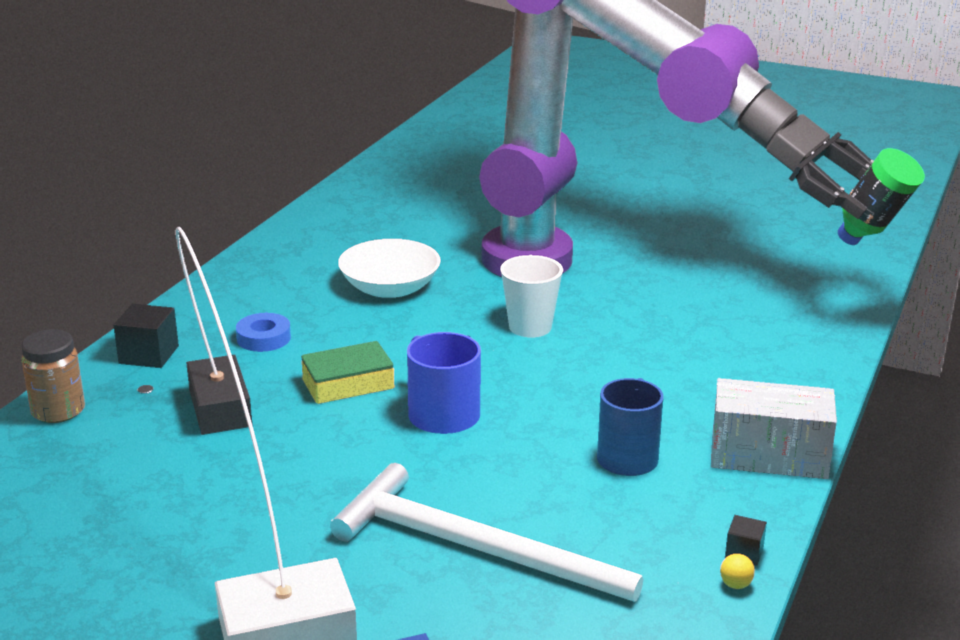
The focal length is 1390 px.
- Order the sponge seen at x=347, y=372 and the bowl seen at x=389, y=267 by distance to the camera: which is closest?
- The sponge
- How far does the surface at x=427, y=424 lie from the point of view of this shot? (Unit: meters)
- Roughly 1.56 m
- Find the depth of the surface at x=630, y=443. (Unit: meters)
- Roughly 1.47 m
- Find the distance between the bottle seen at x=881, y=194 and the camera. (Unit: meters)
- Roughly 1.63 m
